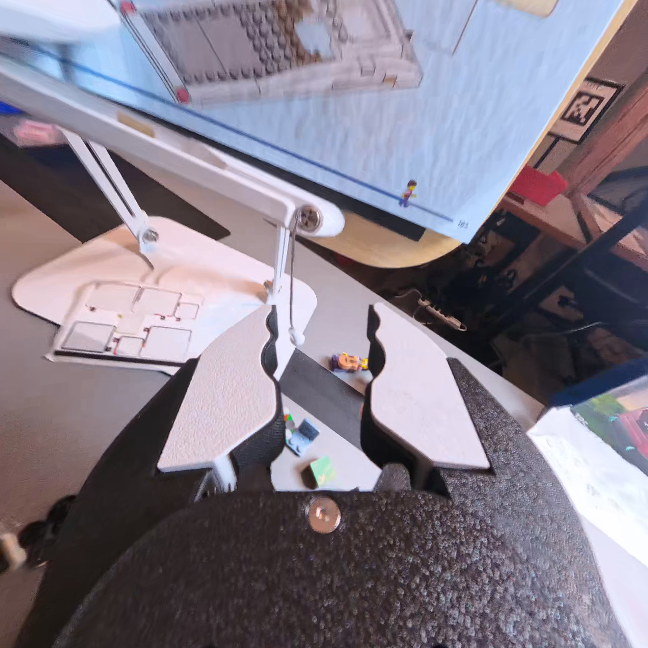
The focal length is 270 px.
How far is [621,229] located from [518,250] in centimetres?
56.7

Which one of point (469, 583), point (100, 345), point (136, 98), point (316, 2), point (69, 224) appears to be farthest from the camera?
point (69, 224)

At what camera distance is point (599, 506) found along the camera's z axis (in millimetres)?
201

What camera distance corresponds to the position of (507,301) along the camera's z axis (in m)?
1.561

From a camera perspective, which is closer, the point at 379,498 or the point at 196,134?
the point at 379,498

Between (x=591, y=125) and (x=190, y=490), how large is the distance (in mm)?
2699

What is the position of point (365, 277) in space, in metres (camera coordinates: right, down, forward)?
(0.259, -0.291, 1.702)

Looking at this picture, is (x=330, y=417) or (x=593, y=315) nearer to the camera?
(x=330, y=417)

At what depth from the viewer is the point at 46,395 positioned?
0.182 metres

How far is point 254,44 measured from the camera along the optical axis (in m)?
0.103

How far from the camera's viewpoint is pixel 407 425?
0.070 metres

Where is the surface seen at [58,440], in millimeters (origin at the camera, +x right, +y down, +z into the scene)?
(-165, 73, 169)

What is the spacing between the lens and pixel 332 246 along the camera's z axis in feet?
0.473

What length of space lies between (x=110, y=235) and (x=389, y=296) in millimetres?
1503

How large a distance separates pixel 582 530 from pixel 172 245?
0.345m

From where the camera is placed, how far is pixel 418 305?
1671 mm

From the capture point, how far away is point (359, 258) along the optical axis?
5.70 inches

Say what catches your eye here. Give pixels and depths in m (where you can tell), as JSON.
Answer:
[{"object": "wire page holder", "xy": [296, 285]}, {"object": "black strip", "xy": [315, 382], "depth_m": 0.253}, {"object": "toy minifigure", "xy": [349, 361], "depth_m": 0.257}, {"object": "green tile", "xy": [322, 475], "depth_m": 0.192}]
